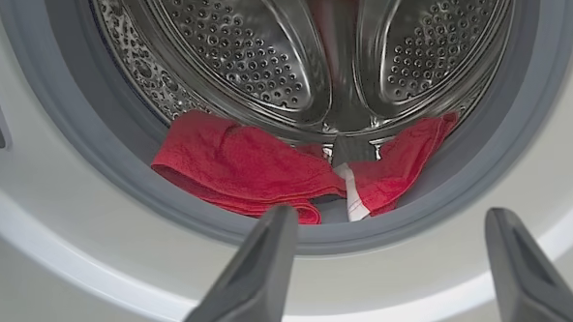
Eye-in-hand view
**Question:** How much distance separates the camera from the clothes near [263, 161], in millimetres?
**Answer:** 390 mm, roughly.

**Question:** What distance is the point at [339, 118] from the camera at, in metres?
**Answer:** Maybe 0.703 m.

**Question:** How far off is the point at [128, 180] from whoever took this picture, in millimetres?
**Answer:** The camera is 353 mm from the point at [128, 180].

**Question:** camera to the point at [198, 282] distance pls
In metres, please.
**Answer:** Close to 0.389 m.

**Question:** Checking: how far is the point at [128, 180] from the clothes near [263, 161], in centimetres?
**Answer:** Straight line: 9.6 cm.

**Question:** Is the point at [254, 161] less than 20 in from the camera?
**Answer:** yep

